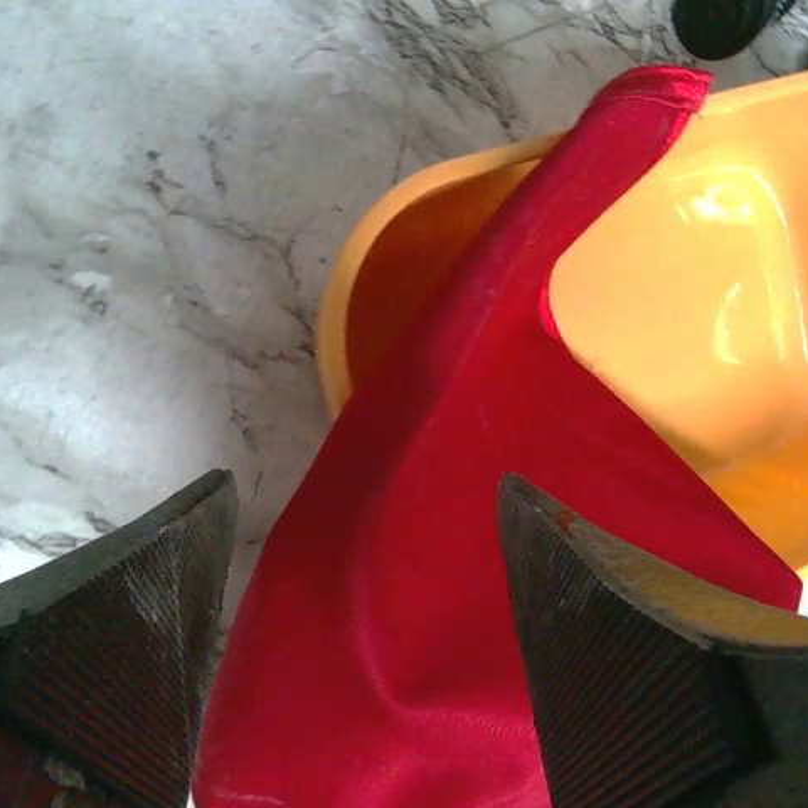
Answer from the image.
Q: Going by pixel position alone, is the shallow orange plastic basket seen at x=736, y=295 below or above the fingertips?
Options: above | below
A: above
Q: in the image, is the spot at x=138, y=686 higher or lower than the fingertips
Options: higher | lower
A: lower
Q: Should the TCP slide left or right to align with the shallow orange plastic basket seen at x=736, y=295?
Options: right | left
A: right
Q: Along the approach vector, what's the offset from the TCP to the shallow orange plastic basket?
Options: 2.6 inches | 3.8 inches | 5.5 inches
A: 5.5 inches
